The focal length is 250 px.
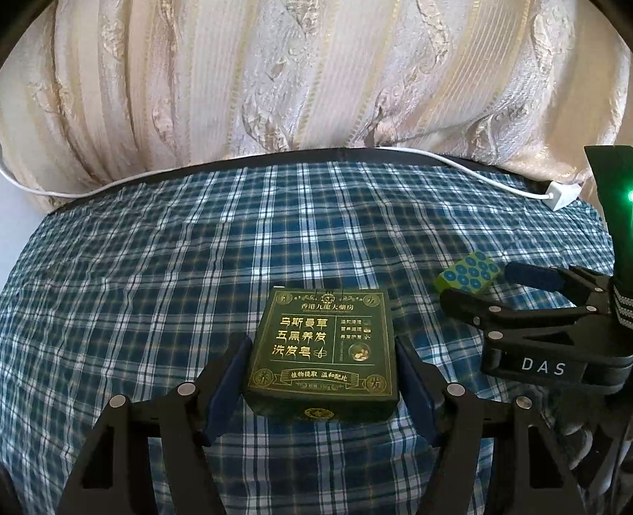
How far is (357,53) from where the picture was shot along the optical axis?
231mm

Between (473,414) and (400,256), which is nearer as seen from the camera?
(473,414)

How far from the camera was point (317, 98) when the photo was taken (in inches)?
11.04

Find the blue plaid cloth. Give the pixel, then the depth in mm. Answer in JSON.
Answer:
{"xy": [154, 280], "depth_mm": 179}

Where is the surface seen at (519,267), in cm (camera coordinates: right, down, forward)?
(16.9, 0.6, 16.2)

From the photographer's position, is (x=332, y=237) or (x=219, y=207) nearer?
(x=332, y=237)

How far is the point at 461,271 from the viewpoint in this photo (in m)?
0.169

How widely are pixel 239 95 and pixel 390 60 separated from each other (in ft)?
0.631

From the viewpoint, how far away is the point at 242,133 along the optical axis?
30.6cm

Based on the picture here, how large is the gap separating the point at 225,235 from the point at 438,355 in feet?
0.632

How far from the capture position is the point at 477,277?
165 mm

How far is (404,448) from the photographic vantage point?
0.325ft

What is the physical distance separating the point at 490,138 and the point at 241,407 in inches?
16.61

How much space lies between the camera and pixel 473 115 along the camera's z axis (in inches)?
10.12

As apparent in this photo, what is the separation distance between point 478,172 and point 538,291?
23.0cm

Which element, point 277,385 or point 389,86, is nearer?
point 277,385

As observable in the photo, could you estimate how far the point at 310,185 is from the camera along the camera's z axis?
0.896 feet

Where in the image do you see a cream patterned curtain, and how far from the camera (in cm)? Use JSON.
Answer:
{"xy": [319, 74], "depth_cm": 25.5}

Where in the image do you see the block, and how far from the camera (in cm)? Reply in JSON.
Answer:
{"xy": [468, 275], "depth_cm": 16.7}

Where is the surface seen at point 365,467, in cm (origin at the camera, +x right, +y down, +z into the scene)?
(2.5, 10.5, 9.4)
